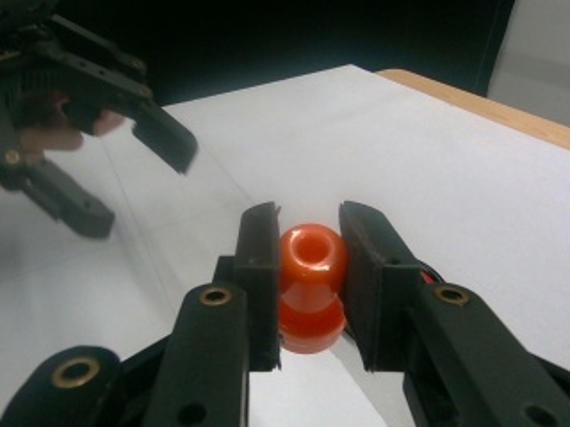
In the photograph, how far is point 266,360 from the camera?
0.249ft

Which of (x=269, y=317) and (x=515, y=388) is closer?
(x=515, y=388)

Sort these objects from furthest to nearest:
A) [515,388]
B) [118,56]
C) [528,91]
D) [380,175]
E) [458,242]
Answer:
[528,91] → [380,175] → [458,242] → [118,56] → [515,388]

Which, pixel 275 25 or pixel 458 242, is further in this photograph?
pixel 275 25

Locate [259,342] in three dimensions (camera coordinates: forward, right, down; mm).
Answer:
(75, -5, 25)

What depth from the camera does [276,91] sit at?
521mm

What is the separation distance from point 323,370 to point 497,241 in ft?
0.541

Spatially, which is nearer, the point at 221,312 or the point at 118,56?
the point at 221,312

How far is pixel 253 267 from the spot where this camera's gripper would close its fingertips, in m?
0.043

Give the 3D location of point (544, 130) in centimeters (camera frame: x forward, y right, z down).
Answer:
(44.6, 29.6, -9.5)

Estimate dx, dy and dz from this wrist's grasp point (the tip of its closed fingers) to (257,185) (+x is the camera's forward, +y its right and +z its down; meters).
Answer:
(0.232, -0.031, -0.031)

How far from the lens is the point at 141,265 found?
26.9 centimetres

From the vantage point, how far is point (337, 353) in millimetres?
211

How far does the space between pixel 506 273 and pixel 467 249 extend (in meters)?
0.028

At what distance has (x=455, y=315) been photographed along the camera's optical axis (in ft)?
0.205

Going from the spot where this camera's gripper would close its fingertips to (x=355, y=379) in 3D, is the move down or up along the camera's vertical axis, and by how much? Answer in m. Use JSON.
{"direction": "down", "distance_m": 0.079}

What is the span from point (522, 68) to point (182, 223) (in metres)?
1.694

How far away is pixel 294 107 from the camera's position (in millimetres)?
478

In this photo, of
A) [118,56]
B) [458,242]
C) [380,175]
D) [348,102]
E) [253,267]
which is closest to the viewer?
[253,267]

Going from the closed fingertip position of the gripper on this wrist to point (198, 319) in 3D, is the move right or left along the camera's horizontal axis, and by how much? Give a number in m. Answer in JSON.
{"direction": "left", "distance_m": 0.019}

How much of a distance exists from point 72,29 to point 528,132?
1.492 ft

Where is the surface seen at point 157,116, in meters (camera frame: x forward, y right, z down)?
(0.210, -0.070, -0.053)

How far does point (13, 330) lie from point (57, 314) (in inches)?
0.99

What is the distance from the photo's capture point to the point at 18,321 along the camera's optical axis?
233mm

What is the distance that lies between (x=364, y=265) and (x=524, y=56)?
181.1cm

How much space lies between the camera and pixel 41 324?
23.0cm

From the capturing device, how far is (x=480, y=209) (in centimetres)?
30.8
